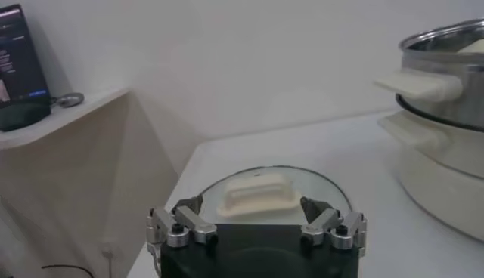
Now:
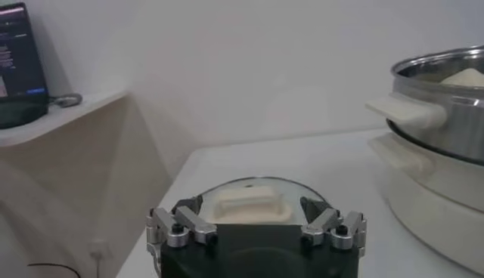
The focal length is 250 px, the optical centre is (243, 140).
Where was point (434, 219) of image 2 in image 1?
[451, 195]
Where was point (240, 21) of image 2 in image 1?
[238, 9]
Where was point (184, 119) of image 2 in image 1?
[187, 113]
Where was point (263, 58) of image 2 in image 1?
[264, 46]
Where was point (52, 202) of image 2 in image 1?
[61, 204]
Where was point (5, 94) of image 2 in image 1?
[7, 99]
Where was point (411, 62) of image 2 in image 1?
[420, 37]
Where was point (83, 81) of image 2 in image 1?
[84, 80]
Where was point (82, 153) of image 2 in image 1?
[87, 154]
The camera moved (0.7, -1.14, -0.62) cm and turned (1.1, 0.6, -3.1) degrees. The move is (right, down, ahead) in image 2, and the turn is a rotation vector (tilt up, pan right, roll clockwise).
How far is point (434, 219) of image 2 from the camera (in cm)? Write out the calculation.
Match in image 1: (451, 195)
Lens distortion: small
With the camera's turn undone = (451, 195) rotated by (-1.1, -0.6, 3.1) degrees = (444, 211)
Disparity in x = 444 - 434 = 10 px
Pixels from centre = 444 - 243 = 201 px
Depth = (focal length * move right - pixels from centre * move ahead) / disparity = (250 * 0.7 - 201 * (-0.62)) / 10 = (175 - (-124.62)) / 10 = 299.62 / 10 = 30.0 cm
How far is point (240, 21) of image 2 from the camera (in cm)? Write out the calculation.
Match in image 1: (238, 9)
Lens distortion: small
With the camera's turn undone = (238, 9) rotated by (-1.1, -0.6, 3.1) degrees = (242, 15)
Disparity in y = 15 - 21 = -6 px, too small to triangulate
Depth by eye ≈ 61.8 cm
